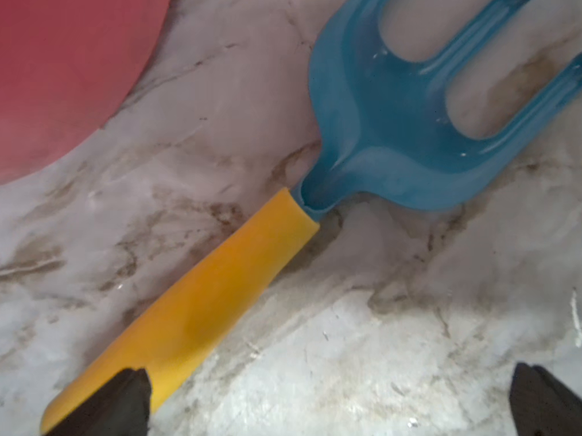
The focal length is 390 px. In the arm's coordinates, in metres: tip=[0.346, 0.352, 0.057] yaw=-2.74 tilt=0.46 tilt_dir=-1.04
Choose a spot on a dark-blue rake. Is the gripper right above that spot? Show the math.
Dark-blue rake: pixel (386, 110)
Spot straight below the gripper: (343, 322)
Error right in the picture ≈ 0.014 m
Error up in the picture ≈ 0.068 m
Picture right, in the arm's axes = (cos(yaw), sin(yaw)) = (cos(-2.74), sin(-2.74)) = (-0.920, -0.391)
Picture up, in the arm's axes = (-sin(yaw), cos(yaw)) = (0.391, -0.920)
Move = error right * picture right + error up * picture up = 0.014 * (-0.920, -0.391) + 0.068 * (0.391, -0.920) = (0.014, -0.068) m
Target = tip + move = (0.346, 0.352) + (0.014, -0.068) = (0.360, 0.284) m
Length of the move = sqrt(0.014^2 + (-0.068)^2) = 0.069 m
Lined up (within 0.02 m)? 0.069 >= 0.02, so no
